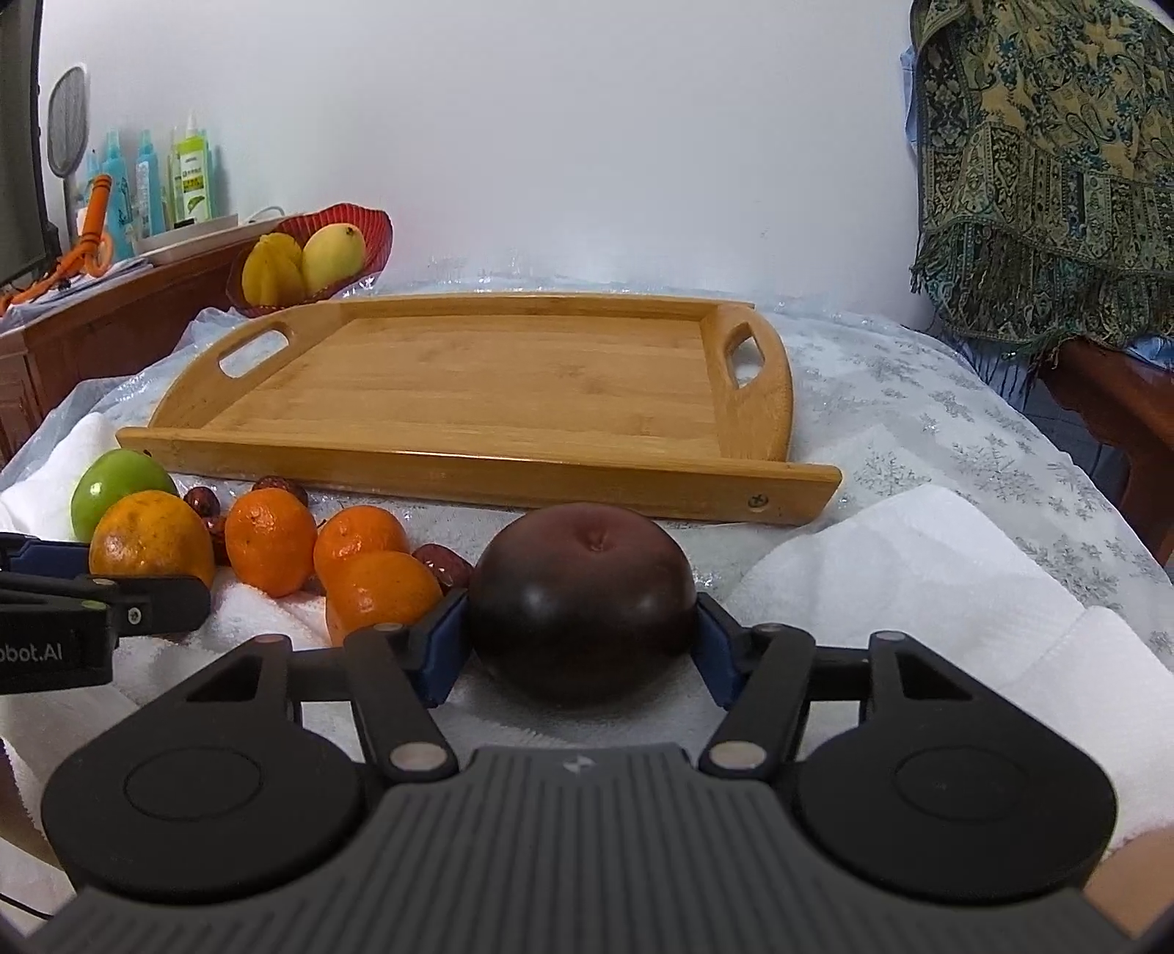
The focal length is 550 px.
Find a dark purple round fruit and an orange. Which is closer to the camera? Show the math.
Dark purple round fruit: pixel (580, 594), depth ≈ 11.5 cm
Orange: pixel (271, 531), depth ≈ 17.0 cm
Depths: 11.5 < 17.0
Closer: dark purple round fruit
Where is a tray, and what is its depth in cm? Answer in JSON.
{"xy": [462, 398], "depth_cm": 29.3}
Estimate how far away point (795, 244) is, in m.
0.666
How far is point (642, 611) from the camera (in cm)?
11.6
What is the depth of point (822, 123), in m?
0.574
